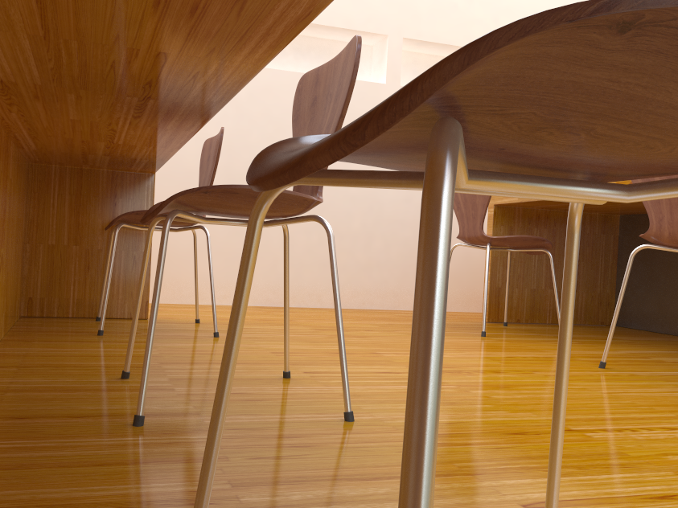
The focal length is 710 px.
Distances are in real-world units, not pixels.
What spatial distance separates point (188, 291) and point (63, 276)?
96 cm

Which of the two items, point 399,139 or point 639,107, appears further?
point 399,139

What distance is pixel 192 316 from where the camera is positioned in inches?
115

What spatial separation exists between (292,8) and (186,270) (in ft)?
9.23

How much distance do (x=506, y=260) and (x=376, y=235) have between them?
0.73m

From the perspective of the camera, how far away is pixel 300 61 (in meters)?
3.89

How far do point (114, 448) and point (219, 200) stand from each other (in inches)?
17.3

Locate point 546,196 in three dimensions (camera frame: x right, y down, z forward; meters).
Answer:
(0.14, -0.04, 0.48)

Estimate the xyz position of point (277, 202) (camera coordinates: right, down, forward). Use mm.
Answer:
(-106, -88, 1229)

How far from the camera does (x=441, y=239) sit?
10.3 inches

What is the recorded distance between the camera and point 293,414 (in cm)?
127

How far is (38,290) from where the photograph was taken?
2.55 meters

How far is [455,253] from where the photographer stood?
399 cm

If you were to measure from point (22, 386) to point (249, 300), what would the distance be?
7.34 feet

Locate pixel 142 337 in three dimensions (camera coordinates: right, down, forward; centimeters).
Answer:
(-60, 26, 216)

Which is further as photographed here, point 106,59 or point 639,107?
point 106,59

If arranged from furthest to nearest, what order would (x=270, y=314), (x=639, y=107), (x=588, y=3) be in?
(x=270, y=314), (x=639, y=107), (x=588, y=3)

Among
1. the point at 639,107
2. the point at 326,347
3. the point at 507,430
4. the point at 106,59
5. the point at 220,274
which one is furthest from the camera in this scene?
the point at 220,274

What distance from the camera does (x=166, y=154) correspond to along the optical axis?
211 centimetres

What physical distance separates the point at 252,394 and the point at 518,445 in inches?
21.1

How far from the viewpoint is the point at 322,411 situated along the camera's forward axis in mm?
1307

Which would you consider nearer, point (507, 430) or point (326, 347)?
point (507, 430)

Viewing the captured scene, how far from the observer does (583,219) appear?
11.7 feet
